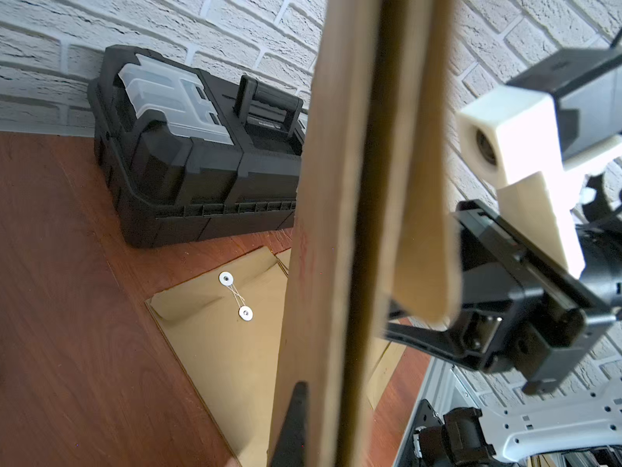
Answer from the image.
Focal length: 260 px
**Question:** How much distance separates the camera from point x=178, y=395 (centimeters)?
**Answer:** 31.1 cm

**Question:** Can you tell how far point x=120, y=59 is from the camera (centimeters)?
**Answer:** 31.5 cm

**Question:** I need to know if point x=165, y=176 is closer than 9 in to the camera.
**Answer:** nope

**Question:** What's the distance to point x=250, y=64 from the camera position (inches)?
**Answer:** 22.2 in

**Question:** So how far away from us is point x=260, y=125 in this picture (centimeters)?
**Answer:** 42.5 cm

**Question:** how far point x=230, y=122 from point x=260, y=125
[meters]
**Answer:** 0.064 m

